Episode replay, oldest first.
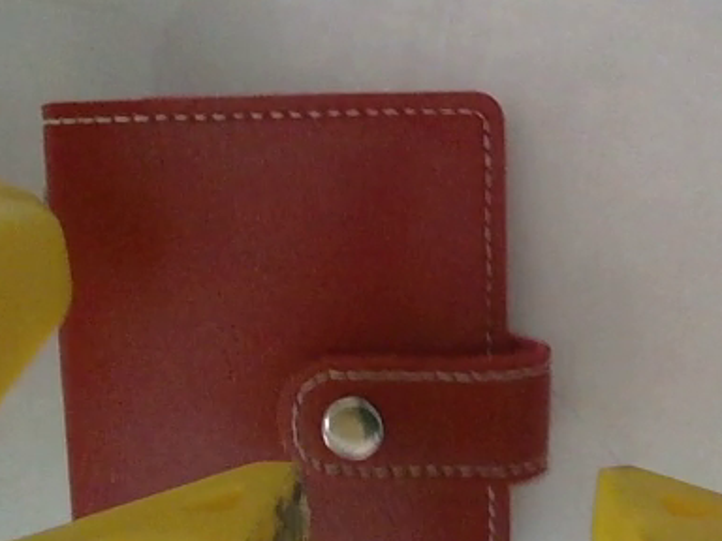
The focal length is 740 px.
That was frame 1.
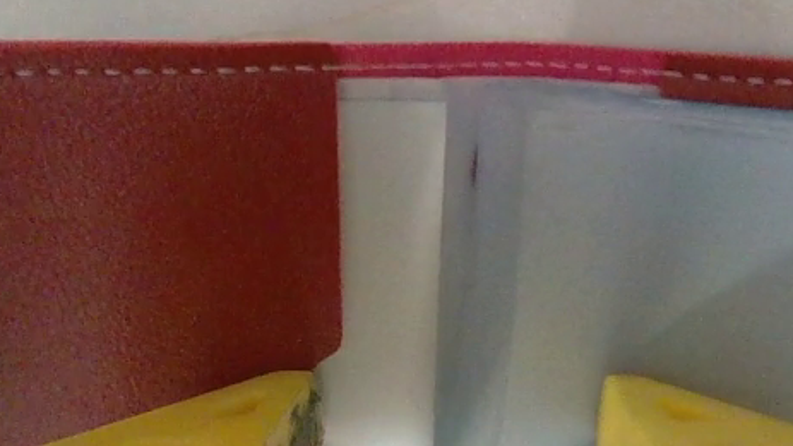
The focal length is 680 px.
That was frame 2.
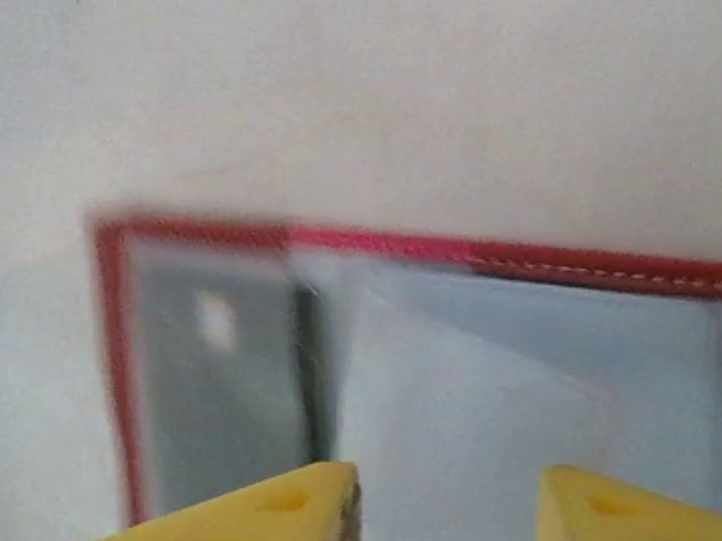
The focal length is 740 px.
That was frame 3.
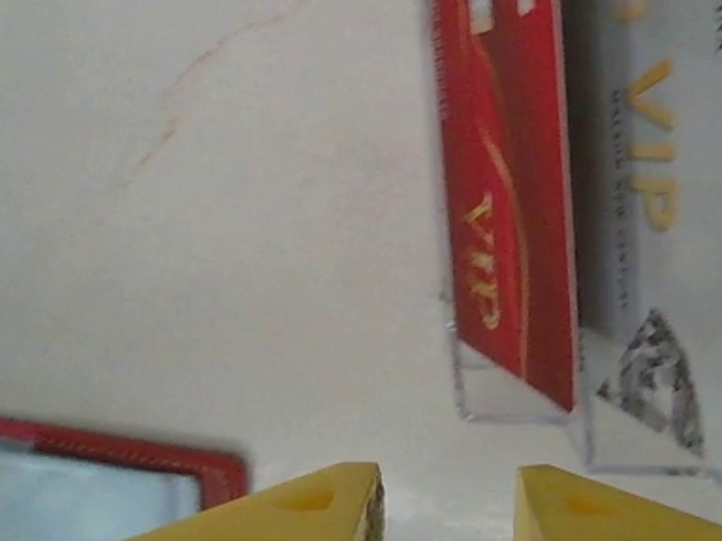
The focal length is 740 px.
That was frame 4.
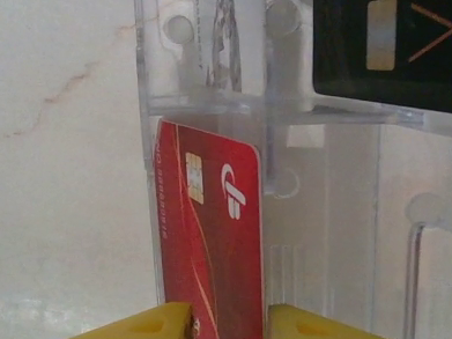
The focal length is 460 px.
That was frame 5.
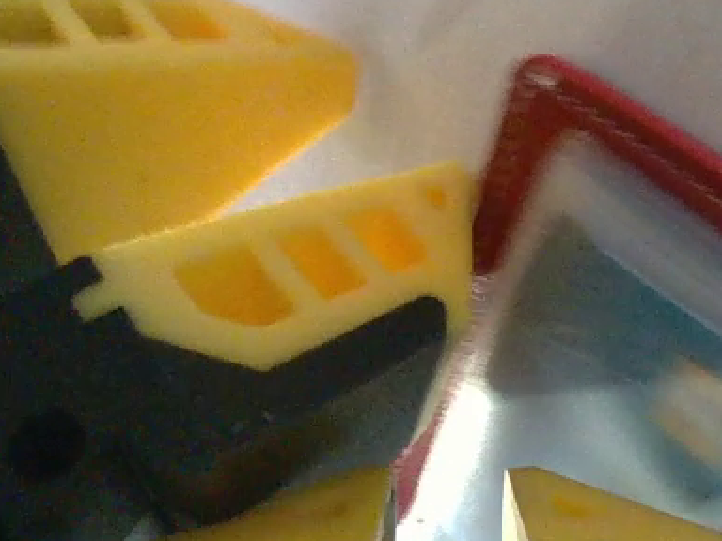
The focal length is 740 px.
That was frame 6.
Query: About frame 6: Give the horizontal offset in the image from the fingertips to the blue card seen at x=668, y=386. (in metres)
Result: right: 0.028
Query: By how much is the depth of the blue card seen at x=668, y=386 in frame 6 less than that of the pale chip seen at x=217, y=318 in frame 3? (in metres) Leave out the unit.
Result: 0.080
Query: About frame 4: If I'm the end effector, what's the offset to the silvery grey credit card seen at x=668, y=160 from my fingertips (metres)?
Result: right: 0.035, up: 0.030 and forward: 0.041
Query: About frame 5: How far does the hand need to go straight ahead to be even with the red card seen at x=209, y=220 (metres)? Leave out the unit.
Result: 0.008
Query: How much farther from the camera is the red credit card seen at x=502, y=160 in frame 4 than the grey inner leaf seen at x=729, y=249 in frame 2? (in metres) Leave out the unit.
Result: 0.057
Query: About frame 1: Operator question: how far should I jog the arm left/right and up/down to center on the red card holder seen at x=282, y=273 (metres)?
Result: left: 0.027 and up: 0.013
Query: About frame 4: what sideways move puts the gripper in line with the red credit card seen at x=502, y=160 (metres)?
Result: right: 0.011
